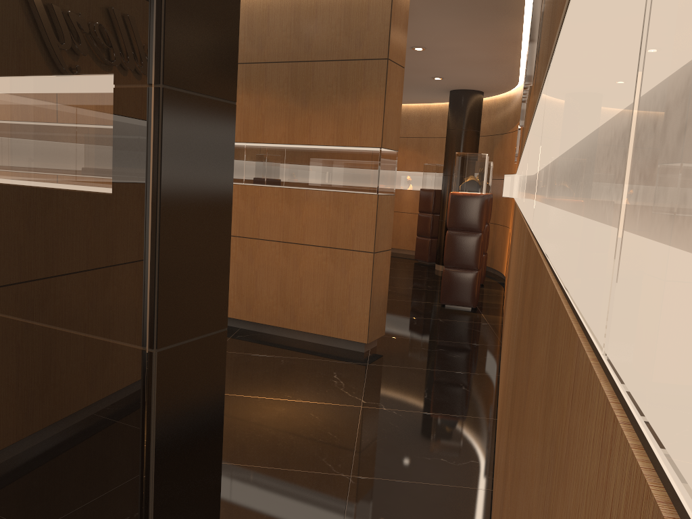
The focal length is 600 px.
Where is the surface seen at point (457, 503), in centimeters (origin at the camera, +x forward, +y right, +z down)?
(297, 55, 121)

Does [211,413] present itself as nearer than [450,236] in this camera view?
Yes

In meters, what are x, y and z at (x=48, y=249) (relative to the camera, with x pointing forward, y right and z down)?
(1.55, -0.77, -0.03)

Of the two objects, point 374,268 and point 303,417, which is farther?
point 374,268

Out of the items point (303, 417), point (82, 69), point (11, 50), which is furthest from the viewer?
point (303, 417)

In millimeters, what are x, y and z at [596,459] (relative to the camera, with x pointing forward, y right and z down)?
(315, 132, 105)

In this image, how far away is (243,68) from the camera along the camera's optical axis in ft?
18.8

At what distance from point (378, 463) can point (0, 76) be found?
2.70m

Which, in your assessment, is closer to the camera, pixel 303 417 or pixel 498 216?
pixel 303 417

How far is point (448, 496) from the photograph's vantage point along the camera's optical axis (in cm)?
303

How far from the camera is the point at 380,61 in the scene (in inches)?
202

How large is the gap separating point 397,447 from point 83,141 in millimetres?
2615

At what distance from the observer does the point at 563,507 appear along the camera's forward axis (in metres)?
0.42

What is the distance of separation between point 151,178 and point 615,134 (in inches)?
70.1

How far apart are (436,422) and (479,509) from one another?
1065 mm

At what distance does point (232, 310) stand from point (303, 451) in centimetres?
282

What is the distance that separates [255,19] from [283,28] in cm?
33

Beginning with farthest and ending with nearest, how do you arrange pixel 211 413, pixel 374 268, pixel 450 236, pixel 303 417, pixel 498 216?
pixel 498 216 → pixel 450 236 → pixel 374 268 → pixel 303 417 → pixel 211 413

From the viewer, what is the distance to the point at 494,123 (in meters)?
11.4

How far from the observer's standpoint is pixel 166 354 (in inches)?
82.1

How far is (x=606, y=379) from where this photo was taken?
33cm

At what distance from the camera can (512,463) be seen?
1.22 metres

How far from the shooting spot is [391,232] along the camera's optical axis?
18.4 ft
